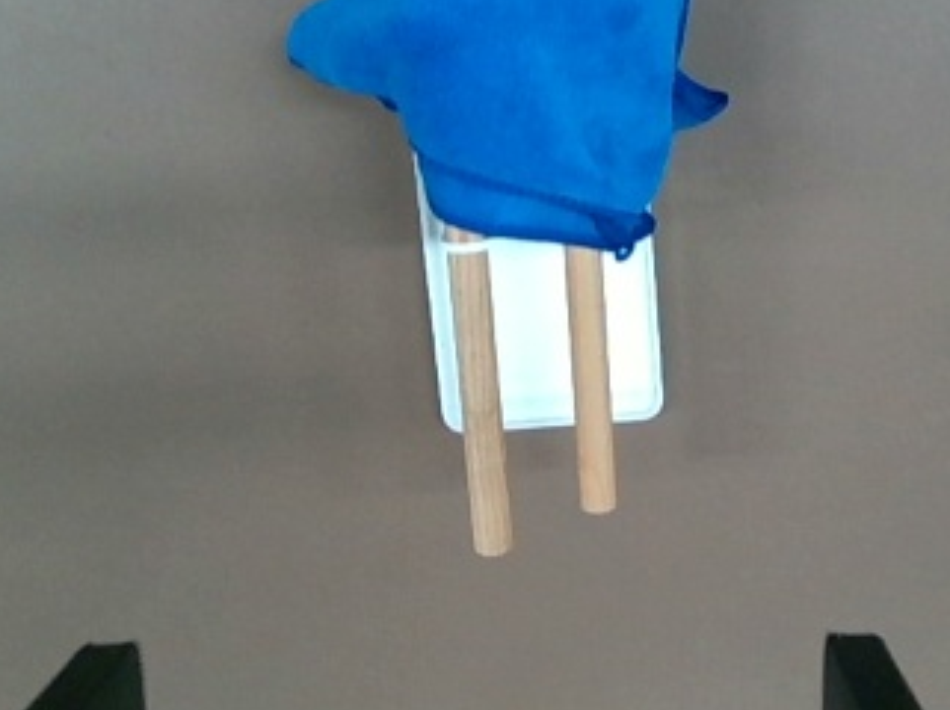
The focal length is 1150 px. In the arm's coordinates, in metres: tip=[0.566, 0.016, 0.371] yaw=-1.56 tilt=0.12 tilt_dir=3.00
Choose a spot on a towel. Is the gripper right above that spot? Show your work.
Towel: pixel (516, 34)
Where the gripper would land: (546, 253)
Error right in the picture ≈ -0.008 m
Error up in the picture ≈ 0.079 m
Picture right, in the arm's axes = (cos(yaw), sin(yaw)) = (cos(-1.56), sin(-1.56)) = (0.011, -1.000)
Picture up, in the arm's axes = (-sin(yaw), cos(yaw)) = (1.000, 0.011)
Move = error right × picture right + error up × picture up = -0.008 × (0.011, -1.000) + 0.079 × (1.000, 0.011) = (0.079, 0.009) m
Goal = tip + move = (0.566, 0.016) + (0.079, 0.009) = (0.645, 0.025) m
Distance to move = √(0.079² + 0.009²) = 0.080 m
Lined up (within 0.02 m)? 0.080 ≥ 0.02, so no
